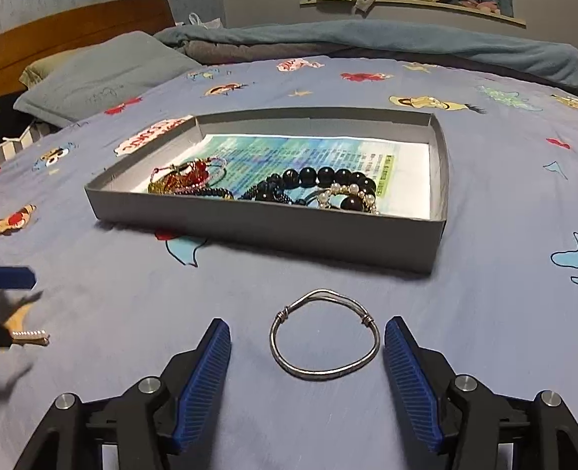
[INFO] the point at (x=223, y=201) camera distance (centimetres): 17.6
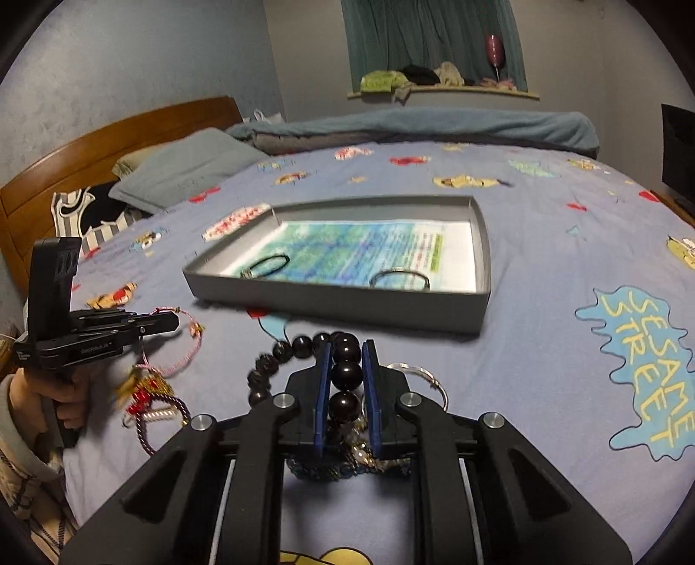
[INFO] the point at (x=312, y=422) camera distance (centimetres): 6.9
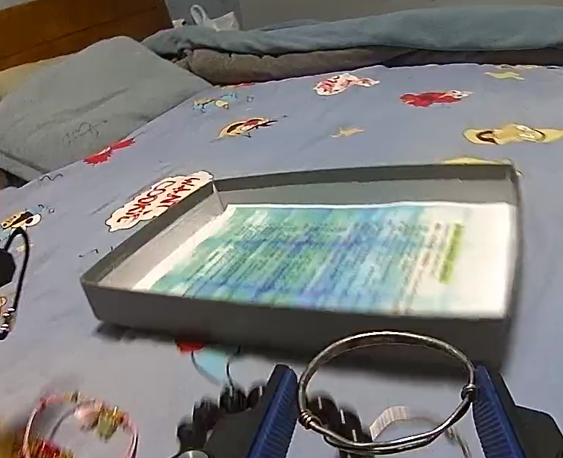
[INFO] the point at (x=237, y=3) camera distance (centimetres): 240.5
